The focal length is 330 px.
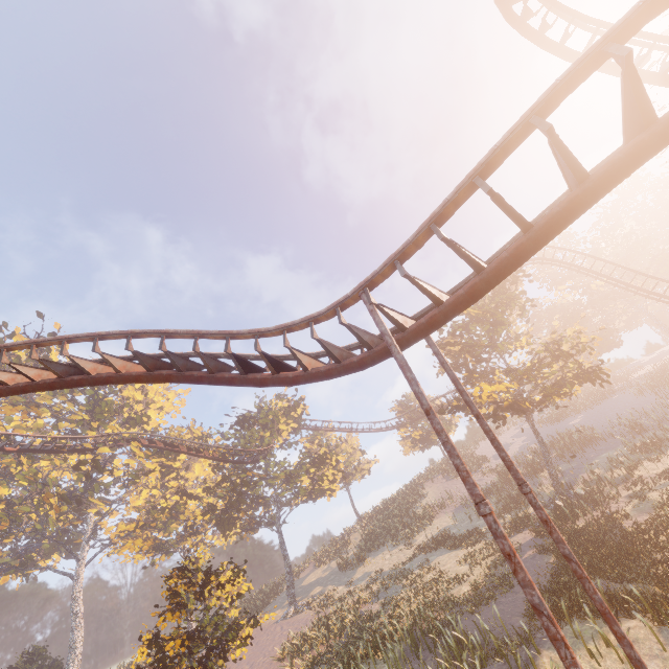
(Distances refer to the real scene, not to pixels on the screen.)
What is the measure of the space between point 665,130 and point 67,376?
44.1 feet

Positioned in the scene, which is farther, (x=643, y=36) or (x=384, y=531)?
(x=384, y=531)

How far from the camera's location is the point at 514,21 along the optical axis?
12.8 meters

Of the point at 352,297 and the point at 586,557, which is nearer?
the point at 352,297

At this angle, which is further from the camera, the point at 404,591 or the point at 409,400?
the point at 409,400

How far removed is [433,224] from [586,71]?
102 inches

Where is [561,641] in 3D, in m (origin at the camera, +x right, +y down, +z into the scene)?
(2.40, 3.24, 3.54)

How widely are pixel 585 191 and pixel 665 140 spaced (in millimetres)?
976

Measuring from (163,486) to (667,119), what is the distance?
164ft

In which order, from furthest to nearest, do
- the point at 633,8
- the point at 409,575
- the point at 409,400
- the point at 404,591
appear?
the point at 409,400 → the point at 409,575 → the point at 404,591 → the point at 633,8

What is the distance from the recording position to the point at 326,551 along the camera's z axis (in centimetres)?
4394

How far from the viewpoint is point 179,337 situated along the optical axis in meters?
8.16

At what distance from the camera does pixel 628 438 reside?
87.7 feet

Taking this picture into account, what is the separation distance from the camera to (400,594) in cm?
2191

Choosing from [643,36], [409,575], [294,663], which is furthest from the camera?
[409,575]

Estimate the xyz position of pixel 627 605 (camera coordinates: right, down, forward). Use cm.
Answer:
(892, 826, 1018)

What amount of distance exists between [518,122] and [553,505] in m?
25.6

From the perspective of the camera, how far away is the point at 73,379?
9.27 m

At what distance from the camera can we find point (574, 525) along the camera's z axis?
59.7 feet

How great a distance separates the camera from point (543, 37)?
496 inches

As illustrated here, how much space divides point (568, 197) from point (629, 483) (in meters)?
23.8

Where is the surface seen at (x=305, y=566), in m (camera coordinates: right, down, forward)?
(-3.59, 28.90, 41.75)

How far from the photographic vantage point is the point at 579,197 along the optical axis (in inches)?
190
